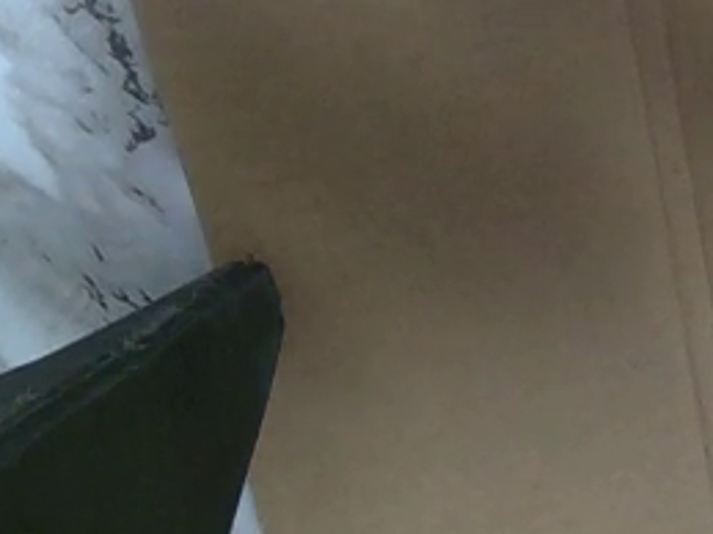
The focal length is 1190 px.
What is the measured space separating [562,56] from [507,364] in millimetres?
44

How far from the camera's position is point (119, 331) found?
0.128 metres

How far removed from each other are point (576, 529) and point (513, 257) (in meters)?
0.044

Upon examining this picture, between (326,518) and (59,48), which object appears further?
(326,518)

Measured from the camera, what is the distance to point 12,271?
164 millimetres

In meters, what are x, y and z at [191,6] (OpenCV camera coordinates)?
(-0.019, -0.031, 0.150)

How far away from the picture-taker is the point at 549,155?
6.06 inches

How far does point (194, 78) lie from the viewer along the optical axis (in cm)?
15.3

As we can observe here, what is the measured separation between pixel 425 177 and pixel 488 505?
5.0cm

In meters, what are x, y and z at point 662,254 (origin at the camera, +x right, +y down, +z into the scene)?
(0.041, -0.001, 0.158)

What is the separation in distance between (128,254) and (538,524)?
67mm

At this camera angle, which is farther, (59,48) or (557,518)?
(557,518)

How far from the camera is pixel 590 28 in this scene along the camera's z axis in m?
0.147

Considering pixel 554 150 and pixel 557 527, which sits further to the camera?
pixel 557 527

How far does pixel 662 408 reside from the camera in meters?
0.167

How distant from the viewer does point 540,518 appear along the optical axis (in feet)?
0.575

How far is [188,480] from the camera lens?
5.22 inches

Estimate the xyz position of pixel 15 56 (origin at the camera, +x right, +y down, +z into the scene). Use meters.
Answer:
(-0.039, -0.025, 0.154)

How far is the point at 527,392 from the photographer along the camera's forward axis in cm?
16.8

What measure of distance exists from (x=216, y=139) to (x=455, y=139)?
0.029m

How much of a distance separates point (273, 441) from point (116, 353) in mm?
55
